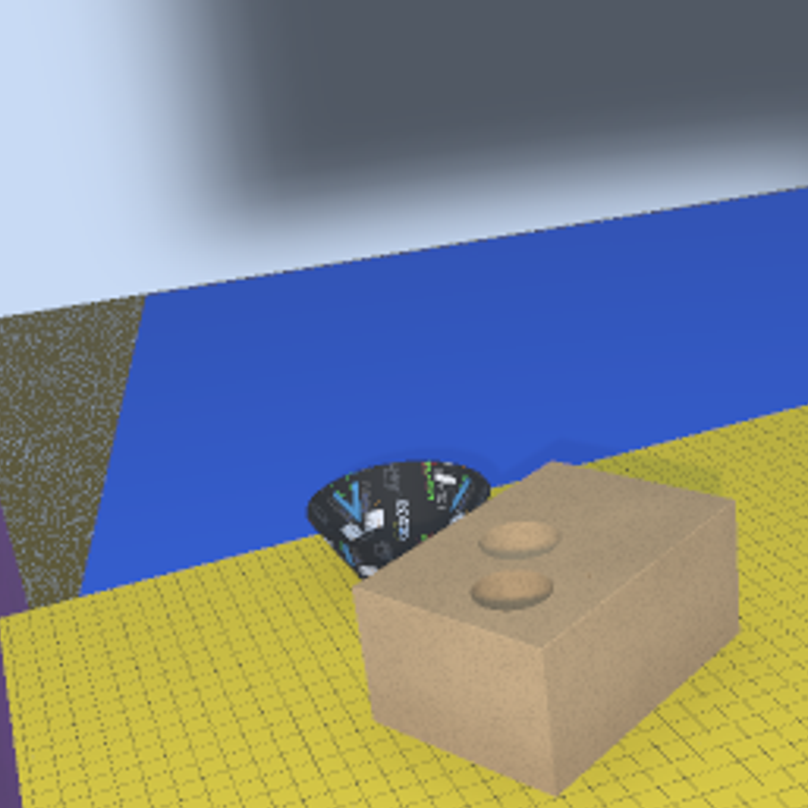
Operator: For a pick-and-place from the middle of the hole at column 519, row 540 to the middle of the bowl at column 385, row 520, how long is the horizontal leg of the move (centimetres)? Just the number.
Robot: 15
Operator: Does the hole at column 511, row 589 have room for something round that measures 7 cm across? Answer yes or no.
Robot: No
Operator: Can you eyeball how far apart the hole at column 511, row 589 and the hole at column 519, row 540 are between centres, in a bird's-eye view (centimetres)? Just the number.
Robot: 5
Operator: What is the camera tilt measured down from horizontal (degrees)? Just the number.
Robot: 21
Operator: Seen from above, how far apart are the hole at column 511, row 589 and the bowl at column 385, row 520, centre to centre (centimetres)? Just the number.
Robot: 20
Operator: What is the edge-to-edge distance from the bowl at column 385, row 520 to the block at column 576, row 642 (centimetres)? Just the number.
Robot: 4
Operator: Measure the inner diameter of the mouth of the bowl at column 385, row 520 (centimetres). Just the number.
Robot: 11
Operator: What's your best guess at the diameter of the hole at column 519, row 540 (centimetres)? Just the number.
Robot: 4
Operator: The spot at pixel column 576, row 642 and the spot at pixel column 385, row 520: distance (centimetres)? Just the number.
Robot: 28
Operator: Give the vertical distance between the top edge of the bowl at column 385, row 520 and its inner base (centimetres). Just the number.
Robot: 5
